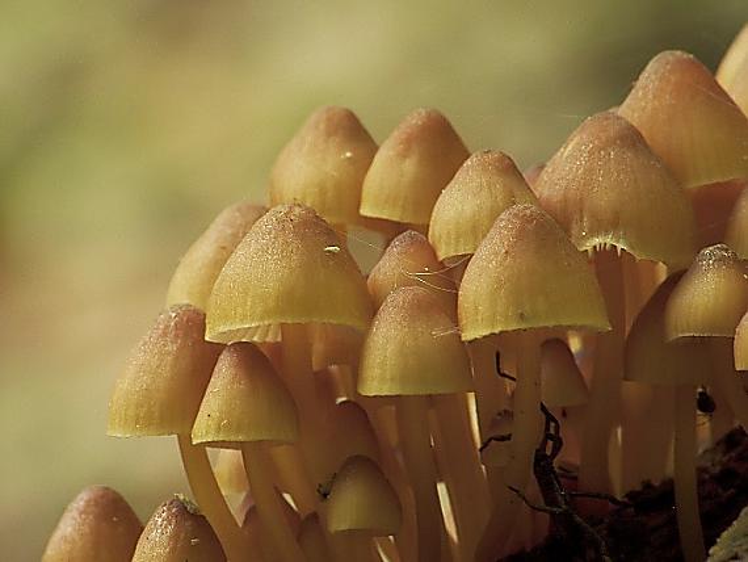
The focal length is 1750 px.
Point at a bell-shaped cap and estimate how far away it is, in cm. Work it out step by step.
Location: (288, 279)
Endpoints: (210, 297), (353, 261)
Size in pixels = √((353 - 210)² + (297 - 261)²) = 147 px
Physical size ≈ 1.6 cm
Distance = focal length · physical size / size in pixels = 1750 · 1.6 / 147 = 19.0 cm
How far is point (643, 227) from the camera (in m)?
0.191
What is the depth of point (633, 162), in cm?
19.4
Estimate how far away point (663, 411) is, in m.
0.215
